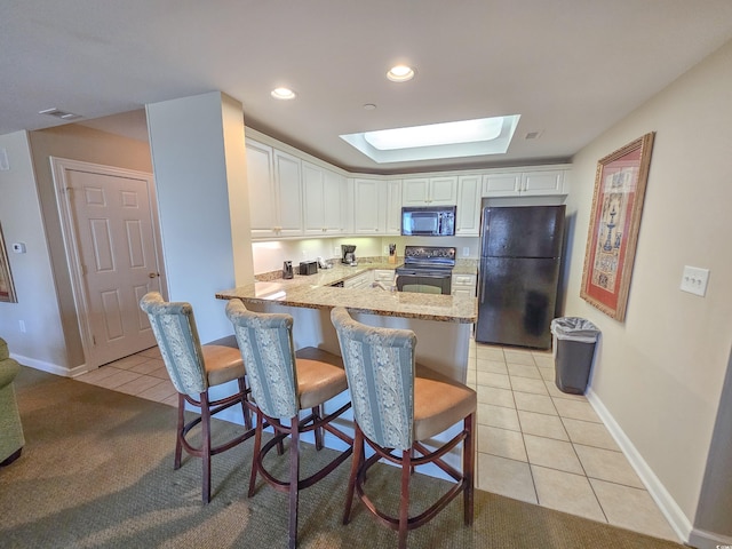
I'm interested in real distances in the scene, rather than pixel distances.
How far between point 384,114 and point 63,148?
2995 mm

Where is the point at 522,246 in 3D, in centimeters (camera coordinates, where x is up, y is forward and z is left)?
(31, 332, -173)

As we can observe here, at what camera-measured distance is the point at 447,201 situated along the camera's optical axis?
403 cm

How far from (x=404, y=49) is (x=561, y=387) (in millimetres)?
2892

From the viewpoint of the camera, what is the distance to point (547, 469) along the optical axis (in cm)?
182

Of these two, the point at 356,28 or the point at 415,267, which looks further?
the point at 415,267

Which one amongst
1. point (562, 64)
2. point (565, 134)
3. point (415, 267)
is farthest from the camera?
point (415, 267)

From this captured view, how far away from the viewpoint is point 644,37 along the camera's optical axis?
1326 mm

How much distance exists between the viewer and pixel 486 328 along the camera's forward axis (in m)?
3.59

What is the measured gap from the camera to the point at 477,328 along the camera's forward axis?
3.63 m

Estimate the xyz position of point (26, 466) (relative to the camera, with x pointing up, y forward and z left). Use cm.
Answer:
(-116, 182, 206)

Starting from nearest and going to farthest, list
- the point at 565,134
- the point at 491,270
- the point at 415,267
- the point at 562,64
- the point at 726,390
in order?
1. the point at 726,390
2. the point at 562,64
3. the point at 565,134
4. the point at 491,270
5. the point at 415,267

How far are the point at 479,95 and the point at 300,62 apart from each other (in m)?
1.12

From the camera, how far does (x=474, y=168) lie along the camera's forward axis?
13.2 ft

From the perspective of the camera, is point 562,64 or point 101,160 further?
point 101,160

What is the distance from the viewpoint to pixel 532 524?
1.47m

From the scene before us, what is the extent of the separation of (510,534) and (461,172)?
3617 mm

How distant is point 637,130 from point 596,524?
245 centimetres

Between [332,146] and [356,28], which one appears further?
[332,146]

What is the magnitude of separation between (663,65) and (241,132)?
2461mm

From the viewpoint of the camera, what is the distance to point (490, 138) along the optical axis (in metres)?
3.43

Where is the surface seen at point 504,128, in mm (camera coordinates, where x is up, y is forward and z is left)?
(1490, 3062, -1419)

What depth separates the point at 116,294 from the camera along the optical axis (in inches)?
128
